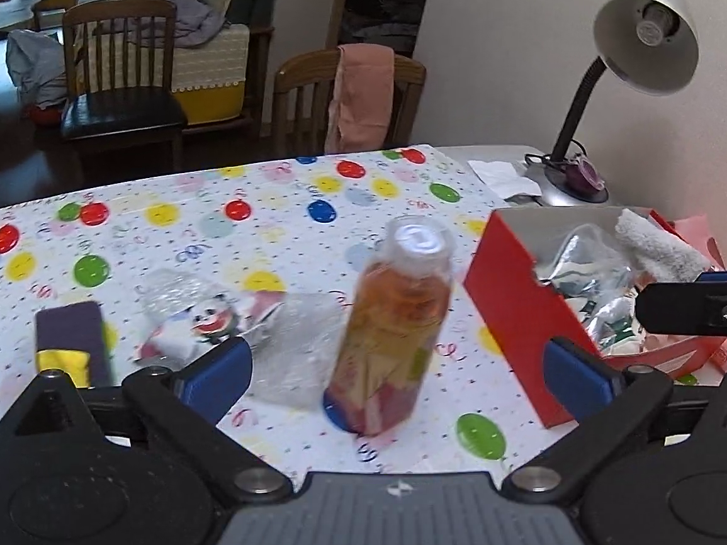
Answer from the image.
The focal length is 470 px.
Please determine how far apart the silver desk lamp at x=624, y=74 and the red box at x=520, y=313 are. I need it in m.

0.359 m

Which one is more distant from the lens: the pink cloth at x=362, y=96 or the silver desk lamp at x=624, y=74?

the pink cloth

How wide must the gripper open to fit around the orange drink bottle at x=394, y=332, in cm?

6.2 cm

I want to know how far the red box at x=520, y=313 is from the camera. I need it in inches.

17.6 in

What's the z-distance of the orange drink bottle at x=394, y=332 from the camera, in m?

0.298 m

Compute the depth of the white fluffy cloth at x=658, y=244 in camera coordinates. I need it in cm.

49.6 cm

